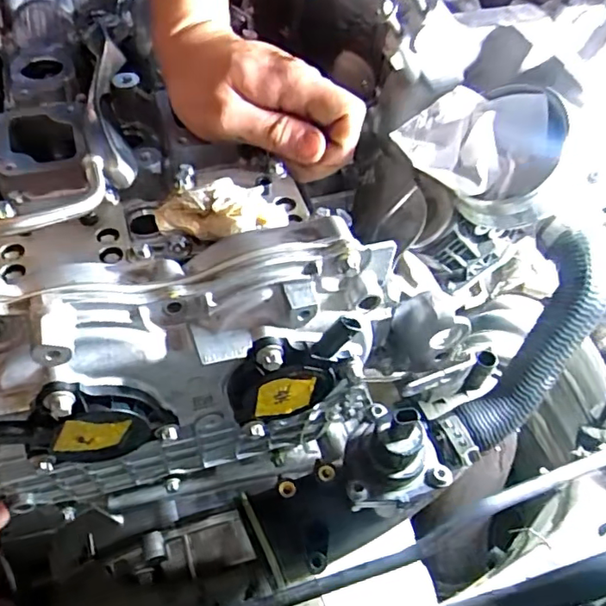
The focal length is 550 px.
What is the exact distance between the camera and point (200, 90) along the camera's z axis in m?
0.33

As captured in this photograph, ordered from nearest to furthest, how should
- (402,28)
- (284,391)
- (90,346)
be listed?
(90,346) < (284,391) < (402,28)

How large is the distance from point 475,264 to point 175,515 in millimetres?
295

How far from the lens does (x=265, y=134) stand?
32.2 cm

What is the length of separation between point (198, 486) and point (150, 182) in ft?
0.75

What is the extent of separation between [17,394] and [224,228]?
0.412 feet

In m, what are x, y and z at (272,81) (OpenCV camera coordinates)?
(-0.018, -0.117, 0.317)

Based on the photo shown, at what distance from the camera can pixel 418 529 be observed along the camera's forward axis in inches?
19.65

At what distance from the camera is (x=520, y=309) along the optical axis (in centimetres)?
41.2

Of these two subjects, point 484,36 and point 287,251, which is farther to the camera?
point 484,36

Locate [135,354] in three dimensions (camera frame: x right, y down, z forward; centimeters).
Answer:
(-7.7, 2.4, 24.5)

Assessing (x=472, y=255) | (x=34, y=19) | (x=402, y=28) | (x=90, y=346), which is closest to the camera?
(x=90, y=346)

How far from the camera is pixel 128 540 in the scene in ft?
1.33

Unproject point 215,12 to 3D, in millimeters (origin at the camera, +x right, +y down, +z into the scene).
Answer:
(-53, -166, 344)

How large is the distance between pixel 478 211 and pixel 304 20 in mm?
299

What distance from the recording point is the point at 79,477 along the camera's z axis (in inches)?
12.76

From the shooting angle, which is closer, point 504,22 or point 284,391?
point 284,391

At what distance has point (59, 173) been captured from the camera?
0.32 meters

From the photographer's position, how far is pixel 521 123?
0.32 m

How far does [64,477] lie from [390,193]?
0.29 meters

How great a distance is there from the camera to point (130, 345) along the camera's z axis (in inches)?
9.63

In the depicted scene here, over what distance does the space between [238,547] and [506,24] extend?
0.40m
